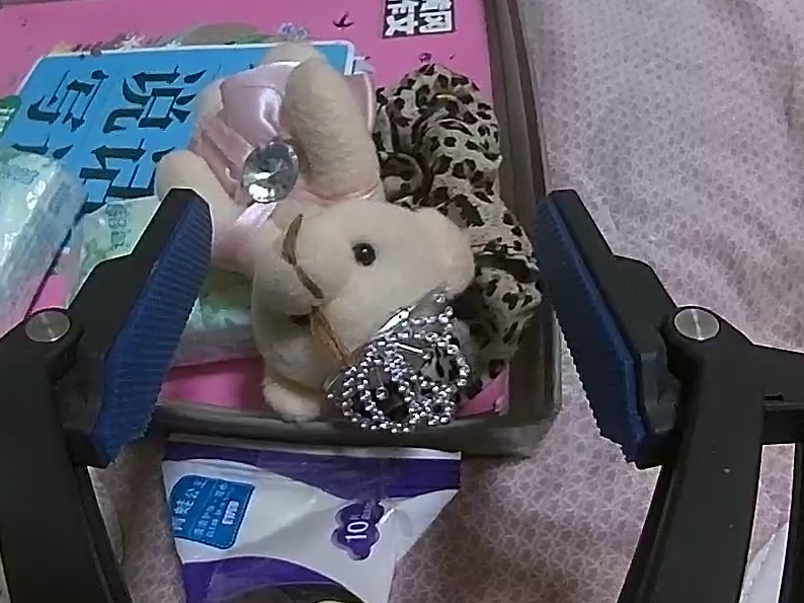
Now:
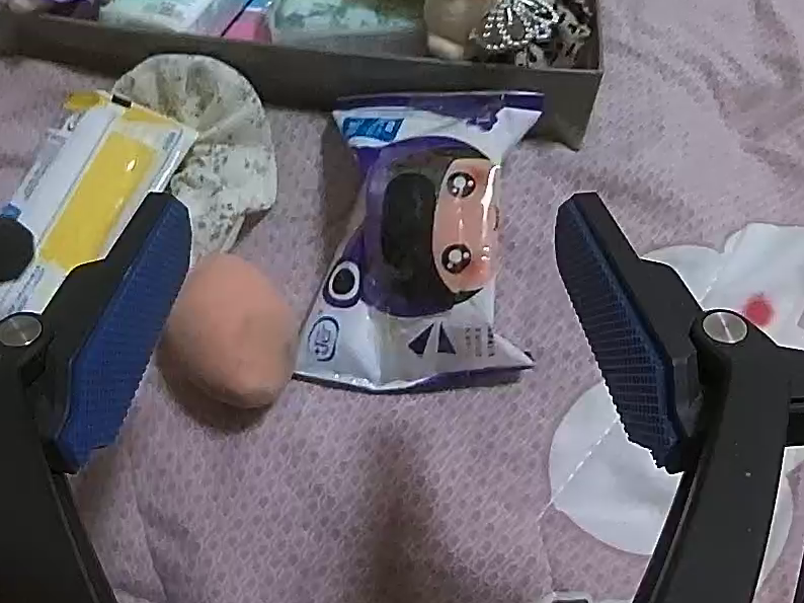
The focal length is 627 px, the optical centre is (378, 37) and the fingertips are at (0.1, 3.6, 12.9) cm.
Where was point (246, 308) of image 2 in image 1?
out of view
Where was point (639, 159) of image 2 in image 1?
[623, 485]
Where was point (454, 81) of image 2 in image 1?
[315, 437]
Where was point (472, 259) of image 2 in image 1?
out of view
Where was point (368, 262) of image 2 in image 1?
out of view
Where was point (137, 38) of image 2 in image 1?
out of view
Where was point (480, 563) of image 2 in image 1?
out of view
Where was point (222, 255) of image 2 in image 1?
out of view
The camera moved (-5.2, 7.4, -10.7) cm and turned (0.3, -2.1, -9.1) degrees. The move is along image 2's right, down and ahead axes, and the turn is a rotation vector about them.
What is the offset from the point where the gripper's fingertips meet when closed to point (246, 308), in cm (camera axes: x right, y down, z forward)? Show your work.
Same point in image 1: out of view, so can't triangulate
Estimated depth ≈ 16.1 cm
Right of the camera ≈ -3.7 cm
Down from the camera ≈ 7.6 cm
From the fingertips = (right, down, depth) − fingertips = (-3.7, 7.6, 16.1) − (0.1, 3.6, 12.9) = (-3.8, 4.0, 3.2) cm
Would the fingertips close on that exact spot? no
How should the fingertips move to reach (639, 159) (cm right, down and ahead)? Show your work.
Same point in image 1: (623, 485)
Lens distortion: too large to triangulate
Estimated depth ≈ 22.3 cm
Right of the camera ≈ 10.0 cm
Down from the camera ≈ 4.7 cm
From the fingertips = (right, down, depth) − fingertips = (10.0, 4.7, 22.3) − (0.1, 3.6, 12.9) = (9.9, 1.1, 9.4) cm
Would the fingertips close on that exact spot? no
